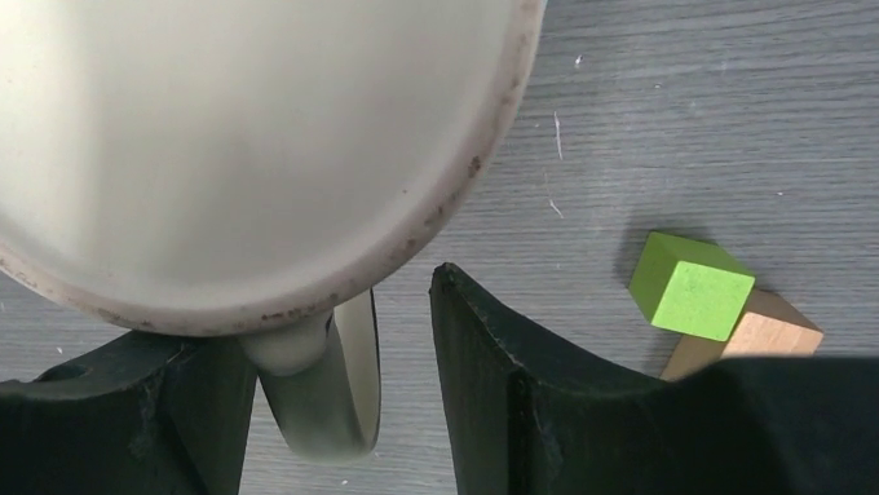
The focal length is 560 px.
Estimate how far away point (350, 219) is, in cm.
7.9
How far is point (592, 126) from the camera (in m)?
0.187
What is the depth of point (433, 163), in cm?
7.5
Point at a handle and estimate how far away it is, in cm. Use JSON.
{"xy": [317, 357], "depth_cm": 9.2}
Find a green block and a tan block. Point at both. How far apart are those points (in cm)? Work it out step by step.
Green block: at (689, 282), depth ≈ 17.4 cm
Tan block: at (773, 331), depth ≈ 17.5 cm
Gap across the image ≈ 3.2 cm
Depth gap = 17.5 - 17.4 = 0.1 cm
Straight-line distance = sqrt(gap across the image^2 + depth gap^2) = sqrt(3.2^2 + 0.1^2) = 3.2 cm
